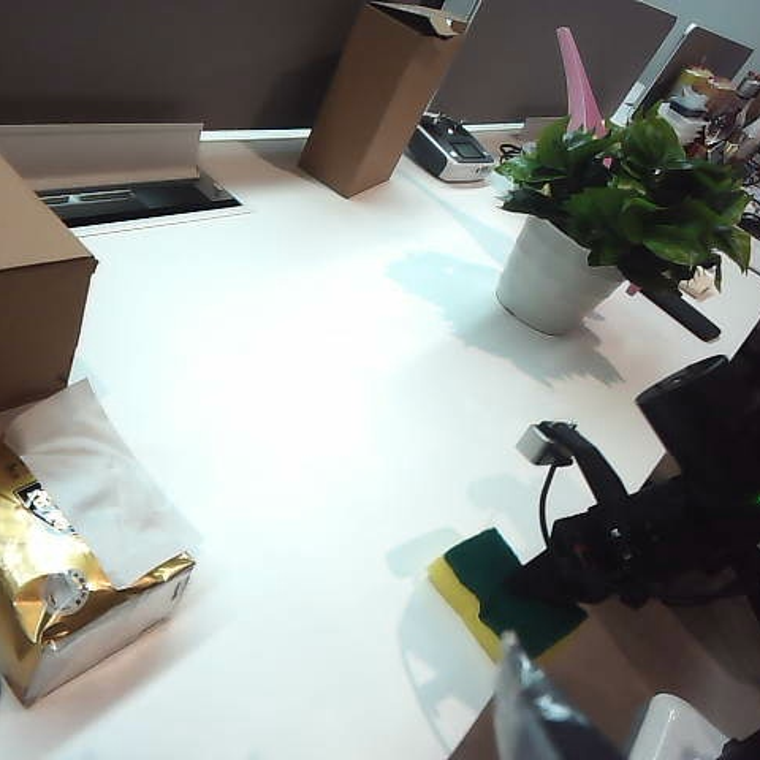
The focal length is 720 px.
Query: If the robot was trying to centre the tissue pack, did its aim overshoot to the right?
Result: yes
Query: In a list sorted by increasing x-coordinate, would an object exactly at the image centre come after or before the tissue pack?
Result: after
